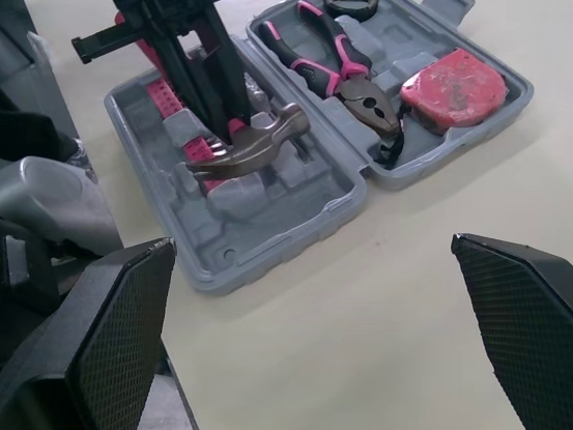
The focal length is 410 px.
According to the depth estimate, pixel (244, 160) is 0.23 m from the camera.
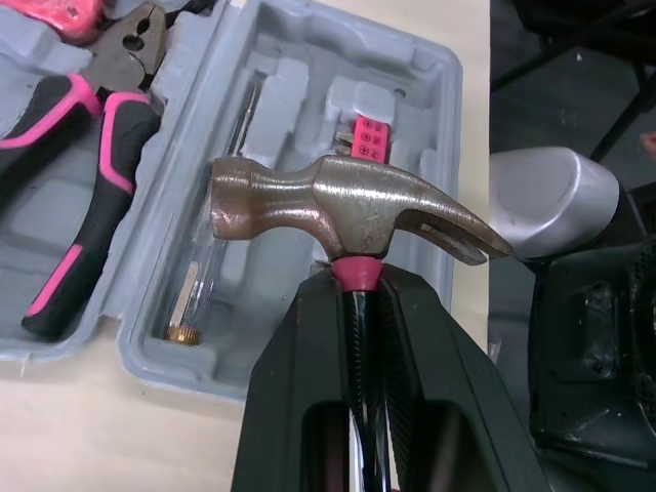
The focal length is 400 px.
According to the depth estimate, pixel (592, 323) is 0.23 m from the camera.
